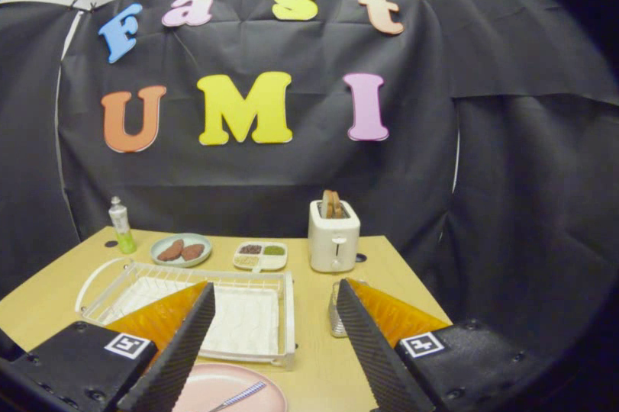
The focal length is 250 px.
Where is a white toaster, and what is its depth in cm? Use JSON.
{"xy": [333, 235], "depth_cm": 60.2}
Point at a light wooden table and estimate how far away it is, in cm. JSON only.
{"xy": [317, 367], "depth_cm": 30.2}
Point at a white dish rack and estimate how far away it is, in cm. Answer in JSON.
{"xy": [247, 317], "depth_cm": 44.0}
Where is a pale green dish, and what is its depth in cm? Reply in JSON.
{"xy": [181, 263], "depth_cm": 63.5}
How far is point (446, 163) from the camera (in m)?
0.87
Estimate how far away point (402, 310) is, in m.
0.09
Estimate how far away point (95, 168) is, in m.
0.86
